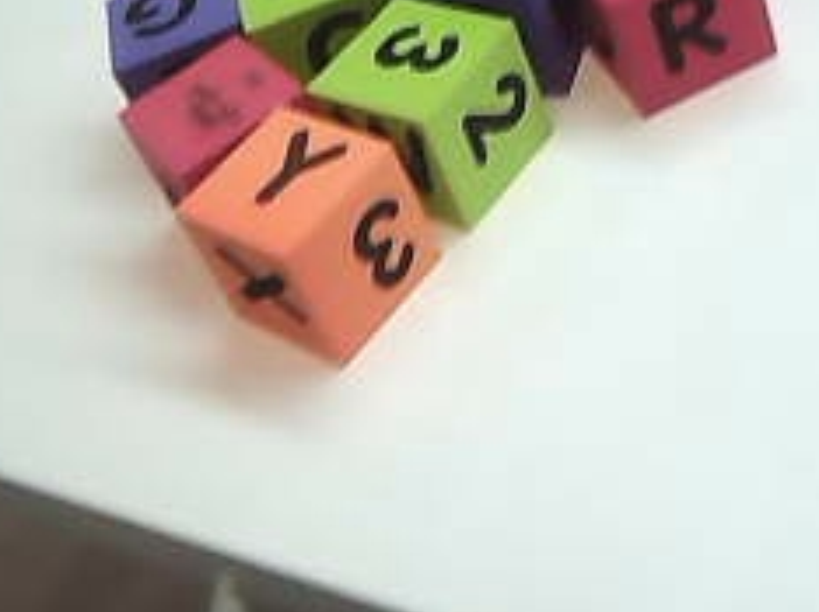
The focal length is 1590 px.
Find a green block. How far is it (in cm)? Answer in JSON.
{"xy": [439, 78], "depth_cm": 49.2}
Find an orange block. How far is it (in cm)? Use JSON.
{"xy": [313, 236], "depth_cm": 45.8}
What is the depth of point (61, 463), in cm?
49.0
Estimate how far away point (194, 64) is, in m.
0.540
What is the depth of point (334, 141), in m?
0.482
